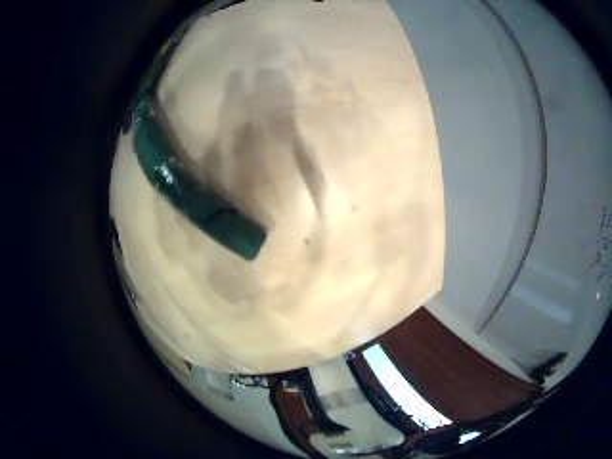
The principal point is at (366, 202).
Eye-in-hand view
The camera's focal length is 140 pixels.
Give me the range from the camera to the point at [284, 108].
I'd say 10.4 centimeters.
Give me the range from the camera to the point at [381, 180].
I'd say 16.4 centimeters.
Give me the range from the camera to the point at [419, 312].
I'd say 112.5 centimeters.
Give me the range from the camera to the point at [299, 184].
I'd say 12.5 centimeters.
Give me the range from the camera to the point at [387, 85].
I'd say 14.2 centimeters.
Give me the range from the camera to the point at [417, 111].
I'd say 16.9 centimeters.
